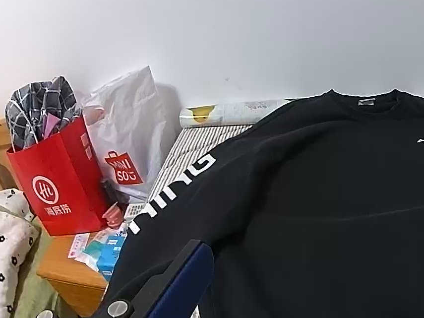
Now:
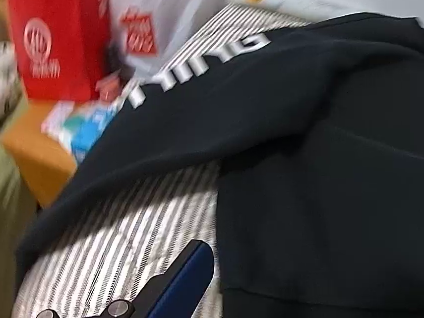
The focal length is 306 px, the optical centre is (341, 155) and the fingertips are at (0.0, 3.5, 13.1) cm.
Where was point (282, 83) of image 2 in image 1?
[225, 194]
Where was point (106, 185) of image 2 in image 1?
[130, 290]
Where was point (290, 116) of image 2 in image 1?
[229, 221]
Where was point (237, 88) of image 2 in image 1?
[197, 206]
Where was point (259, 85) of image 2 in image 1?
[210, 201]
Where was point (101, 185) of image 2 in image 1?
[127, 291]
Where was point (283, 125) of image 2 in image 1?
[226, 228]
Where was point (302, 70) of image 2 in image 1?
[238, 180]
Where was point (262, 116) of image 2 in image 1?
[214, 224]
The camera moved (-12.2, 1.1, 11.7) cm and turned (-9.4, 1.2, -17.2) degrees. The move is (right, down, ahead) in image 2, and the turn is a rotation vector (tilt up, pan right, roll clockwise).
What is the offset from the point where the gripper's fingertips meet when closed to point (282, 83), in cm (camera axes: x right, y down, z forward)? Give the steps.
In image 1: (225, 194)
Lens distortion: too large to triangulate
Depth ~ 33.0 cm
Right of the camera ~ -6.6 cm
Down from the camera ~ -8.0 cm
Offset = (right, down, depth) - fingertips = (-6.6, -8.0, 33.0) - (0.0, 3.5, 13.1) = (-6.6, -11.5, 19.9) cm
Is that point where the fingertips would close? no
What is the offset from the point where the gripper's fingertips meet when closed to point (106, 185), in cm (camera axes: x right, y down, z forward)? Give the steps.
In image 1: (130, 290)
Lens distortion: too large to triangulate
Depth ~ 18.1 cm
Right of the camera ~ -17.9 cm
Down from the camera ~ 2.3 cm
Offset = (right, down, depth) - fingertips = (-17.9, 2.3, 18.1) - (0.0, 3.5, 13.1) = (-17.9, -1.2, 5.0) cm
Is that point where the fingertips would close? no
